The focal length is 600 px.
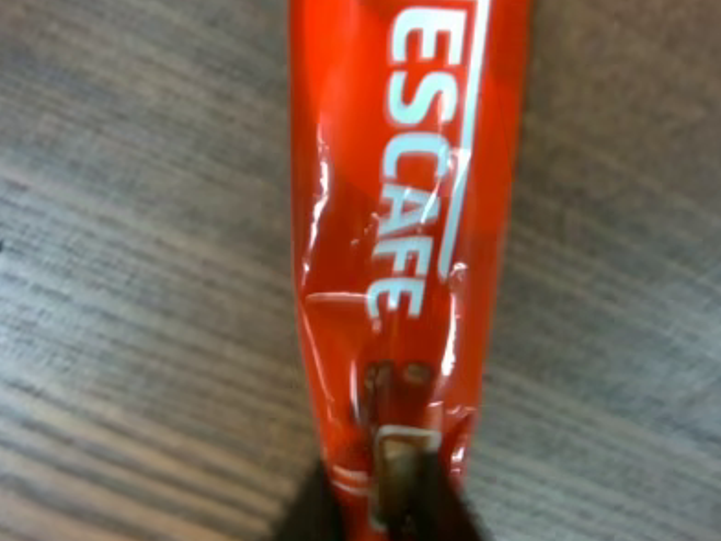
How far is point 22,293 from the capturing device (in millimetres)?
88

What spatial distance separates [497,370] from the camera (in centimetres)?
9.4

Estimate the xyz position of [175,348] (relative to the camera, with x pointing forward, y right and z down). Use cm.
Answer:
(9.1, -2.8, 1.2)

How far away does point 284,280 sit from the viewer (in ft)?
0.291

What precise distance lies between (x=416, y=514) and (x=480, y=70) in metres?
0.056

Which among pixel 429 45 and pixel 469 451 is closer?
pixel 429 45

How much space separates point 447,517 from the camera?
7.1 cm

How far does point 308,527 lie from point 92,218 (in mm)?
51

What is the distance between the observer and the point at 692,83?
82mm

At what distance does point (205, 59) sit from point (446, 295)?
0.044m

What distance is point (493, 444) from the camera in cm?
9.8

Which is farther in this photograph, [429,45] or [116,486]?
[116,486]

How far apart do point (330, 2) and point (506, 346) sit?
0.182 feet

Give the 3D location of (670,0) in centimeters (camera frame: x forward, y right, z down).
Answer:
(7.9, 4.2, -3.6)

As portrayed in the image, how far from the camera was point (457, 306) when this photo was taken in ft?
0.261

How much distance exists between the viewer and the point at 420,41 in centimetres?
7.1

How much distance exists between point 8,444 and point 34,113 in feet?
0.171

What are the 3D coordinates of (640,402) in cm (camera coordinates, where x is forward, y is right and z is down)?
(9.7, 4.7, 2.2)

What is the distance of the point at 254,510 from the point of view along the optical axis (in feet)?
0.329

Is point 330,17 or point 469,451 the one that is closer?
point 330,17

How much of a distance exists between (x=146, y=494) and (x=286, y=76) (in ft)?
0.231
